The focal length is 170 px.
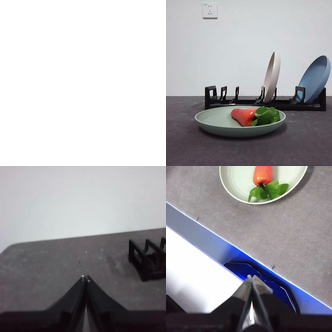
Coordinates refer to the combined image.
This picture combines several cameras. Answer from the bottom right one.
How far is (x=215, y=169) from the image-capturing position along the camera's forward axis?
42.6 cm

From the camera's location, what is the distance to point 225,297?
357 mm

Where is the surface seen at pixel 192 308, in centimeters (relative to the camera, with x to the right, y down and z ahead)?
(-12.5, 13.3, 37.4)

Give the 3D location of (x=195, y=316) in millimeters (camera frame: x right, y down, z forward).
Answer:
(-18, 23, 57)

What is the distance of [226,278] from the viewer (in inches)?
14.32

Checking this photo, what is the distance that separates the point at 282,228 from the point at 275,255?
5.9cm

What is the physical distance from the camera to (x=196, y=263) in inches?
15.39

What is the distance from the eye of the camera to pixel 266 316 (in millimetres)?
77

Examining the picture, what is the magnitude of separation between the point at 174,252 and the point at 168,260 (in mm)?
25

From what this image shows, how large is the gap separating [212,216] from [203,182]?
0.099 meters

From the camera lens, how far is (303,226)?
0.338 m

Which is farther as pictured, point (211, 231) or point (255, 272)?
point (255, 272)

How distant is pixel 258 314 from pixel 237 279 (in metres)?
0.263

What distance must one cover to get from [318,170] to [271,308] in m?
0.356

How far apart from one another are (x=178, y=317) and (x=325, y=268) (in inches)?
12.04

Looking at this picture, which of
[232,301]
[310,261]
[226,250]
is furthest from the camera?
[226,250]

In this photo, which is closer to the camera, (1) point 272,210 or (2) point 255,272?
(1) point 272,210

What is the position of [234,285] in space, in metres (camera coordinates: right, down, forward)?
(-0.031, 0.079, 0.356)

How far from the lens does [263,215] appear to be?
0.368 metres

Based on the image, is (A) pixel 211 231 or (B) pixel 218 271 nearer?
(B) pixel 218 271

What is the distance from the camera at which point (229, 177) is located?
0.410m

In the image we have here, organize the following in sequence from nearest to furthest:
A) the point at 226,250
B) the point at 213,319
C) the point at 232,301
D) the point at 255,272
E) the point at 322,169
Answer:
the point at 213,319 → the point at 232,301 → the point at 322,169 → the point at 255,272 → the point at 226,250

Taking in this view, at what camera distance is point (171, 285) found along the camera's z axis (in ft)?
1.312
